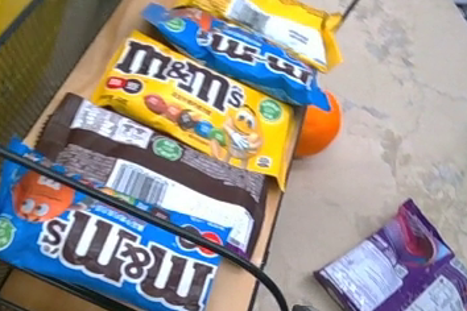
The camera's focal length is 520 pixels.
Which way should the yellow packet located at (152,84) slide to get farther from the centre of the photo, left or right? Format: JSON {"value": "left"}
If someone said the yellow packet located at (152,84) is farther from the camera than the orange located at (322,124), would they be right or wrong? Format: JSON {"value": "wrong"}
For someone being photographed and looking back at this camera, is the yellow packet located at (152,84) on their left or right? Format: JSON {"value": "right"}
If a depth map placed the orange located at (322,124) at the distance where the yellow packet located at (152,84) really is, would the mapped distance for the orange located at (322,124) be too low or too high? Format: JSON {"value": "too low"}
